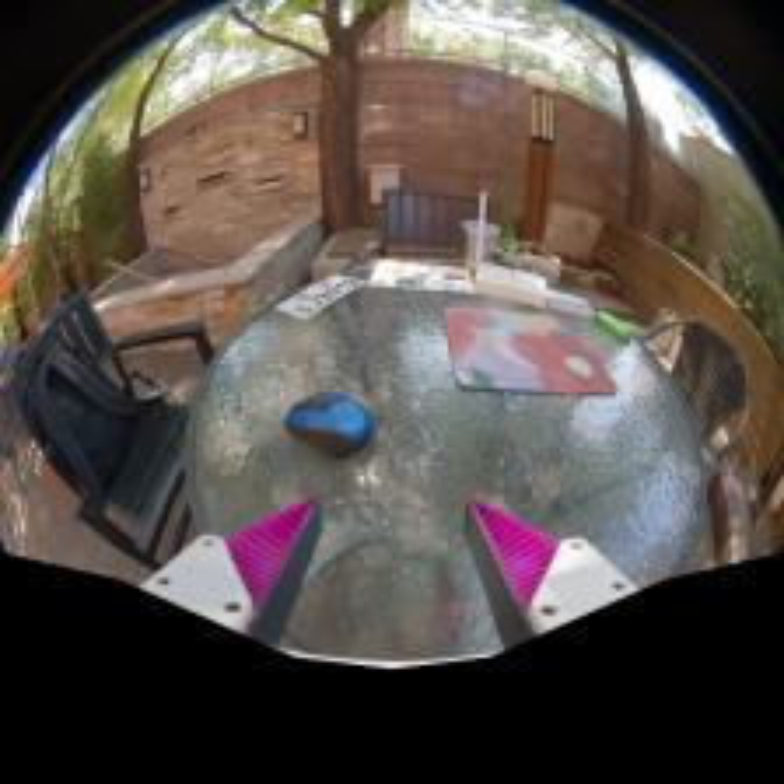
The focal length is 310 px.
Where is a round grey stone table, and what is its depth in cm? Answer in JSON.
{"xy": [421, 474], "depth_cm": 27.4}
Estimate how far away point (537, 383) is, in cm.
36.8
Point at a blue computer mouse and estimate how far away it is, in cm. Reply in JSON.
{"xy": [330, 425], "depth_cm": 28.2}
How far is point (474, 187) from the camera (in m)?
2.738
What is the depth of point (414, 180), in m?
2.729
